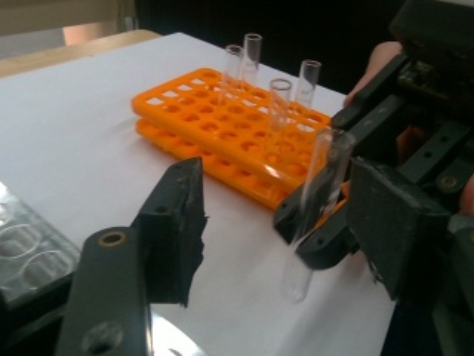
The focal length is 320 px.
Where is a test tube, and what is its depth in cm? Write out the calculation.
Pixel: (335, 141)
Edge pixels: (298, 210), (327, 219)
Size in the image = sqrt((327 - 298)^2 + (219 - 210)^2) = 30 px
Physical size ≈ 1.3 cm
Distance from the camera = focal length * physical size / size in the image = 320 * 1.3 / 30 = 13.9 cm
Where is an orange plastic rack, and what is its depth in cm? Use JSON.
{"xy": [194, 123], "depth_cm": 29.1}
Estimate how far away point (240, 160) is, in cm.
26.6
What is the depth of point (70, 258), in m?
0.145
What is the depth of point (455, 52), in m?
0.127
